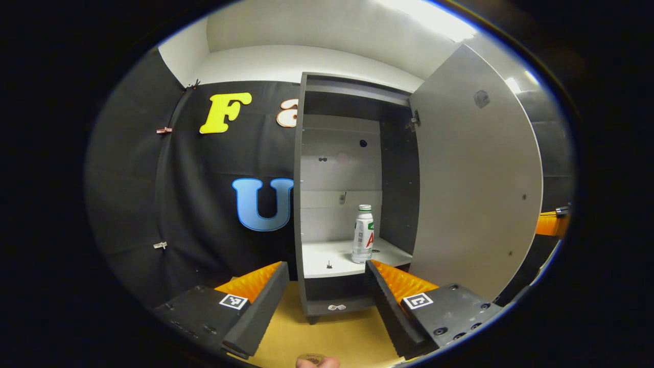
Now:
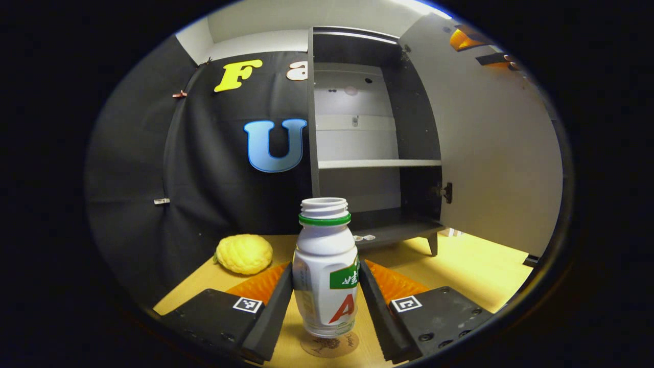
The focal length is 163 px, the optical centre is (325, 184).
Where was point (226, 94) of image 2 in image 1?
[212, 138]
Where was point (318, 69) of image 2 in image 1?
[308, 126]
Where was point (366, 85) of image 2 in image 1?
[360, 149]
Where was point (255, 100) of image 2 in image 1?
[242, 149]
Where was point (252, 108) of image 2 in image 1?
[240, 159]
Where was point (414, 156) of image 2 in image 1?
[392, 237]
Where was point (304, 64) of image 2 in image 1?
[297, 105]
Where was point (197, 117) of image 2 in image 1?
[185, 162]
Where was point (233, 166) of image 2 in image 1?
[223, 219]
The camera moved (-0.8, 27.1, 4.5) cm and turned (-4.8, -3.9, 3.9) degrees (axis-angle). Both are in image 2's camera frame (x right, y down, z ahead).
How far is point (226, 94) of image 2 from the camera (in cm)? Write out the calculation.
Same point in image 1: (212, 138)
Lens distortion: too large to triangulate
Estimated depth ≈ 63.6 cm
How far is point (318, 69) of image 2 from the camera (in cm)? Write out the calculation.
Same point in image 1: (308, 126)
Lens distortion: too large to triangulate
Estimated depth ≈ 55.7 cm
